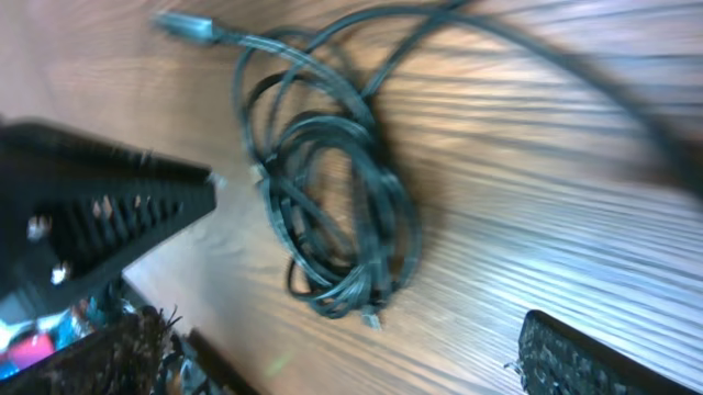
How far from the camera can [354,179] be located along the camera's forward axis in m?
0.19

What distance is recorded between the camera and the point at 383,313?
0.697ft

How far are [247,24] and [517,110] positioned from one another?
6.42 inches

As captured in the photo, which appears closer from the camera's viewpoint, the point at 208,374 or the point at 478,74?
the point at 478,74

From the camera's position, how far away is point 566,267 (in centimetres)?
13.2

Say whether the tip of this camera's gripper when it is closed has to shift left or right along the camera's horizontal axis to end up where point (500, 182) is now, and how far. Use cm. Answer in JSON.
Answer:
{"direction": "right", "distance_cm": 5.9}

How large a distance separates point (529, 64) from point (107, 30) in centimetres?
42.0

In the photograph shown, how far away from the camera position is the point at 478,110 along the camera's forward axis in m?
0.14

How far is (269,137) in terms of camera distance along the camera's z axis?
230 mm

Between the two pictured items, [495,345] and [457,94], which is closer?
[457,94]

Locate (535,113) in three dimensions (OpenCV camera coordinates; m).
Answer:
(0.064, -0.028, 0.122)

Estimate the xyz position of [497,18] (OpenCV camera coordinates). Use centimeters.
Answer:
(5.1, -6.1, 12.1)

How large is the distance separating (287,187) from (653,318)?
0.564ft

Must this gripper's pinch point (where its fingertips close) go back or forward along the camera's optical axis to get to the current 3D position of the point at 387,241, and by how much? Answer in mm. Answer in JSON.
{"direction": "forward", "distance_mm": 79}

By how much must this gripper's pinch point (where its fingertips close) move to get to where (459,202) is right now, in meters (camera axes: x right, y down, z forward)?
(0.048, -0.032, 0.059)

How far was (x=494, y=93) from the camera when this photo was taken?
0.13 metres

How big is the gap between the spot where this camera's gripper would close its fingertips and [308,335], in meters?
0.21

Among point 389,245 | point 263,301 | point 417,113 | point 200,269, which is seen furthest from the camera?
point 200,269

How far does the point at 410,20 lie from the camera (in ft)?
0.47

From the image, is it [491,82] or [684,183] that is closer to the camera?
[684,183]

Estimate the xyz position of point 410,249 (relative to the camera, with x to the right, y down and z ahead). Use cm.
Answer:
(3.1, 2.7, 17.7)

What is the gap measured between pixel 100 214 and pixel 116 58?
0.30 metres

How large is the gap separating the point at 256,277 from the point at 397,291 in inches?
6.48

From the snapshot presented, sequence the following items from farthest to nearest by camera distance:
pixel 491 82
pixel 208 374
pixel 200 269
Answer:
pixel 208 374, pixel 200 269, pixel 491 82

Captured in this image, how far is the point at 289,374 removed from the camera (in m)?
0.34

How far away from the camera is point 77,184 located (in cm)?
13.0

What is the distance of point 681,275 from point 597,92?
63 millimetres
